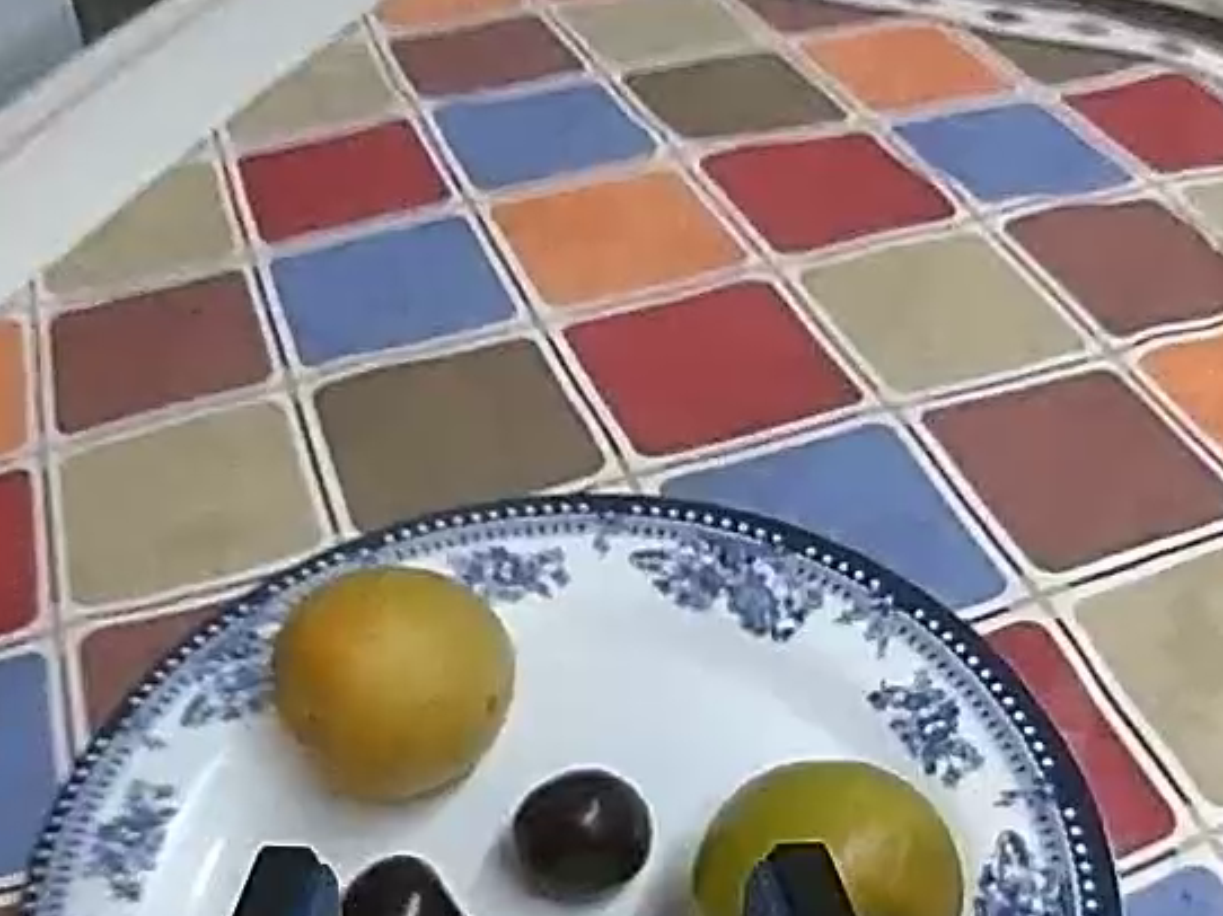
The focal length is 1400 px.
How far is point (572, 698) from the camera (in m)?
0.308
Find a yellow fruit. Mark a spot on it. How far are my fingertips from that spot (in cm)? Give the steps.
Where the fingertips would meet: pixel (550, 895), depth: about 12.9 cm
Yellow fruit: pixel (386, 664), depth: about 27.0 cm
Ahead = object depth - fingertip depth = 27.0 - 12.9 = 14.1 cm
Right of the fingertips: about -3.1 cm
Down from the fingertips: about -0.7 cm
Distance = sqrt(ahead^2 + right^2 + down^2) = sqrt(14.1^2 + (-3.1)^2 + (-0.7)^2) = 14.5 cm
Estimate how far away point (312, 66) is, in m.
0.558
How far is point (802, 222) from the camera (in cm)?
44.7
